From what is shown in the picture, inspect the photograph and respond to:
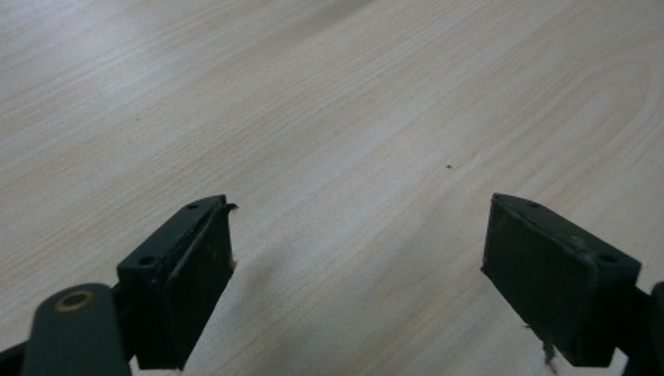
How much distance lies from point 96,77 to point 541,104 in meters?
0.20

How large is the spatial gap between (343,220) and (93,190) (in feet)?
0.32

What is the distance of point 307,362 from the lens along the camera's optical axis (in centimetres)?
10.8

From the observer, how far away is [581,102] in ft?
0.51

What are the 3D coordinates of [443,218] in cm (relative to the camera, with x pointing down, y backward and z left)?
(1.2, -12.9, -4.3)

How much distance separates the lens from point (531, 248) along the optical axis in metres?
0.08

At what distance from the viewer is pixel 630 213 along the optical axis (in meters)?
0.13

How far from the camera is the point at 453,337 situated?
112mm

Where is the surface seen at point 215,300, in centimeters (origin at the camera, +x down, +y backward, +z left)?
(2.8, -8.6, 3.0)

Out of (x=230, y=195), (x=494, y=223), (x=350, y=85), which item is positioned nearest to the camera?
(x=494, y=223)

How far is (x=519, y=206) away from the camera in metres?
0.09

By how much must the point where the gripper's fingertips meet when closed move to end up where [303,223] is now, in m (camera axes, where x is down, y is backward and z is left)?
(0.006, -0.014, 0.021)

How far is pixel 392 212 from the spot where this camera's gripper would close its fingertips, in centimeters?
2.1

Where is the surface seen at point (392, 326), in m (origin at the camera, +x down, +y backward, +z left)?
(0.046, -0.113, -0.020)

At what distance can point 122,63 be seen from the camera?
16.0cm

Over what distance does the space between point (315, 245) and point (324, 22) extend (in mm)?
116

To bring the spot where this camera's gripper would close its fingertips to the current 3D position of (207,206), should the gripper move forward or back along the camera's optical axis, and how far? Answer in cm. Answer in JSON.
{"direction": "back", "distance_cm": 2.8}

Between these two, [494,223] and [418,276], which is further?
[418,276]

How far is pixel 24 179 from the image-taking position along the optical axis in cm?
13.4

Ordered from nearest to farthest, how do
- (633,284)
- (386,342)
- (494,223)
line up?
(633,284) → (494,223) → (386,342)

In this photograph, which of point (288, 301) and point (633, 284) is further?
point (288, 301)

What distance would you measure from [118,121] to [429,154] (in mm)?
134

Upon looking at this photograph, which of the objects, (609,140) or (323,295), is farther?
(609,140)

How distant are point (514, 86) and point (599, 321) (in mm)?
124

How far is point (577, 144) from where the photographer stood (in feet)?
0.47

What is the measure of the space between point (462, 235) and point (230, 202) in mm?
89

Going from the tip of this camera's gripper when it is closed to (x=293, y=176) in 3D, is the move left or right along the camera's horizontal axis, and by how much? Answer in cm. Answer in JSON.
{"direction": "left", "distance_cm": 2.5}
